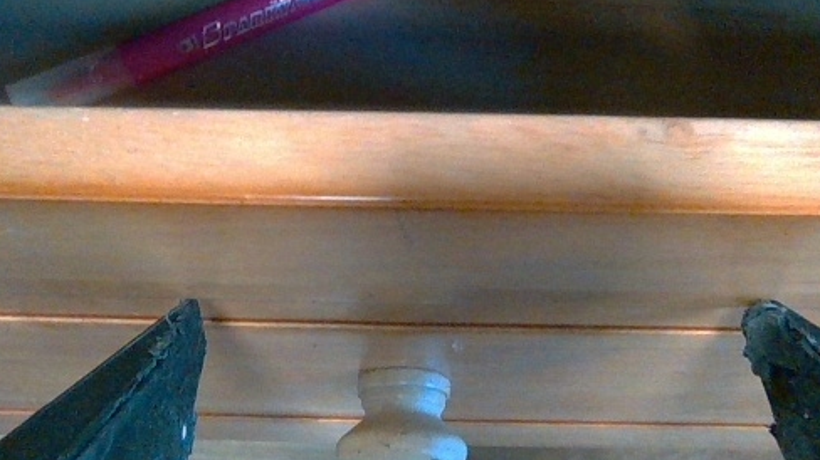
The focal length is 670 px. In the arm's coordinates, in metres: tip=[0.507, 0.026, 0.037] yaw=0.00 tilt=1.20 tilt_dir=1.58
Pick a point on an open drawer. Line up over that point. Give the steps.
Open drawer: at (412, 160)
Going straight down, the gripper lands at: (465, 316)
Gap right in the picture ≈ -0.007 m
Gap up in the picture ≈ 0.003 m
Picture right, in the arm's axes = (cos(yaw), sin(yaw)) = (cos(0.00), sin(0.00)) = (1.000, 0.000)
Picture up, in the arm's axes = (-sin(yaw), cos(yaw)) = (0.000, 1.000)
Move = gap right * picture right + gap up * picture up = -0.007 * (1.000, 0.000) + 0.003 * (0.000, 1.000) = (-0.007, 0.003) m
New position = tip + move = (0.507, 0.026) + (-0.007, 0.003) = (0.500, 0.029) m
Length of the move = sqrt((-0.007)^2 + 0.003^2) = 0.008 m
Lined up before moving (within 0.02 m)? 0.008 < 0.02, so yes
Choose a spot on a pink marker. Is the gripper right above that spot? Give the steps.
Pink marker: at (202, 29)
Going straight down, the gripper lands at: (465, 316)
Gap right in the picture ≈ -0.078 m
Gap up in the picture ≈ 0.124 m
Picture right, in the arm's axes = (cos(yaw), sin(yaw)) = (cos(0.00), sin(0.00)) = (1.000, 0.000)
Picture up, in the arm's axes = (-sin(yaw), cos(yaw)) = (0.000, 1.000)
Move = gap right * picture right + gap up * picture up = -0.078 * (1.000, 0.000) + 0.124 * (0.000, 1.000) = (-0.078, 0.124) m
New position = tip + move = (0.507, 0.026) + (-0.078, 0.124) = (0.429, 0.150) m
Length of the move = sqrt((-0.078)^2 + 0.124^2) = 0.146 m
Lined up (within 0.02 m)? 0.146 >= 0.02, so no
